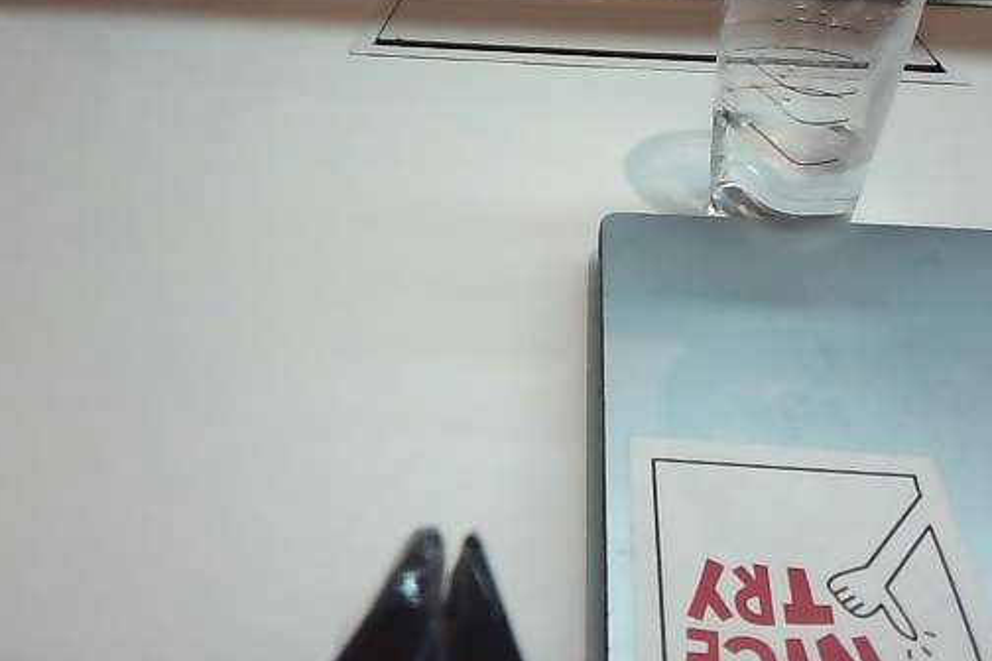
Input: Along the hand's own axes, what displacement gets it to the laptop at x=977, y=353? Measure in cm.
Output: right: 16.1 centimetres, down: 11.6 centimetres and forward: 18.6 centimetres
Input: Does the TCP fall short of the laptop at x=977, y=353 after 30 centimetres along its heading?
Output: no
